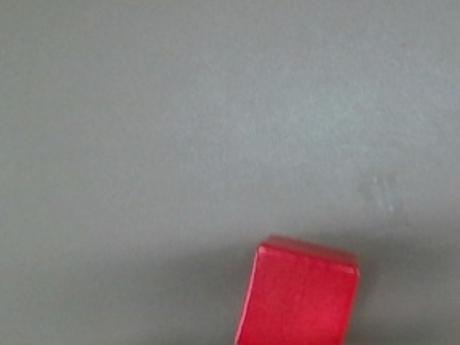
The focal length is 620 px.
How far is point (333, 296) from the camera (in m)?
0.28
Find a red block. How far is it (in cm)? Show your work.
Location: (304, 283)
Opposite edges: (248, 290), (349, 314)
Span in pixels = sqrt((349 - 248)^2 + (314 - 290)^2) = 104 px
Physical span: about 4.7 cm
Depth = focal length * physical span / span in pixels = 620 * 4.7 / 104 = 28.0 cm
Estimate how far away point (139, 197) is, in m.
0.33
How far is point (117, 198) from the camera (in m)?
0.33
